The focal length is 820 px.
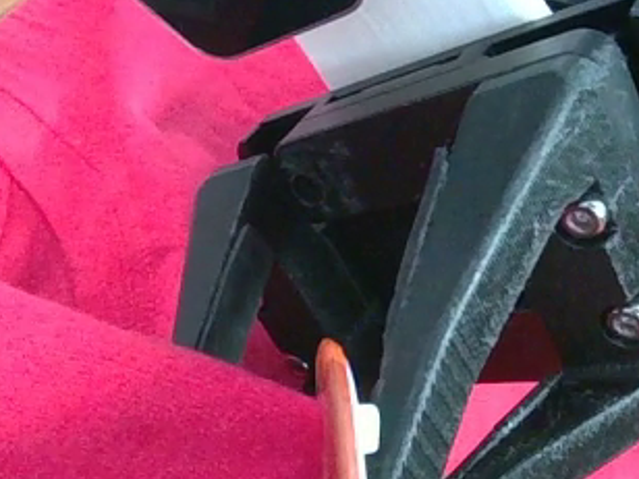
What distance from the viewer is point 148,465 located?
0.139 meters

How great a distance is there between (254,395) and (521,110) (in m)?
0.062

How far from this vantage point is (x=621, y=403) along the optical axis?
12.6cm

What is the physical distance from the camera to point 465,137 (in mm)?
122

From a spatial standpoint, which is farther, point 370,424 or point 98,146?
point 98,146

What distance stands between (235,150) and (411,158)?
0.126 meters

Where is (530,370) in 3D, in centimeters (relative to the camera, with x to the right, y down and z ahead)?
(4.3, 2.7, 16.5)

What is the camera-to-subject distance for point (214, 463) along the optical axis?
0.445 ft

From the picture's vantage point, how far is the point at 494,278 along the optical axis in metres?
0.109

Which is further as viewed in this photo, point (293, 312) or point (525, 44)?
point (293, 312)

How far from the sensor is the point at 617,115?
11.9cm

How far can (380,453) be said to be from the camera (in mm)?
101

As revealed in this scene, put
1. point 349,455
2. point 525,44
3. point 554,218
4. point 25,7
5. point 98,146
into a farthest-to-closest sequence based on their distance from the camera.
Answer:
point 25,7
point 98,146
point 525,44
point 554,218
point 349,455

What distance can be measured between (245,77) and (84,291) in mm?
108

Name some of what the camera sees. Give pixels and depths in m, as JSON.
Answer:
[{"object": "brooch", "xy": [347, 446], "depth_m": 0.092}]

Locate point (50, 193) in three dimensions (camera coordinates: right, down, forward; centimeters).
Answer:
(-7.5, -1.3, 22.9)

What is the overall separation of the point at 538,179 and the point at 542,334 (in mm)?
53

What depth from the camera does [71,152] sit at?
241mm
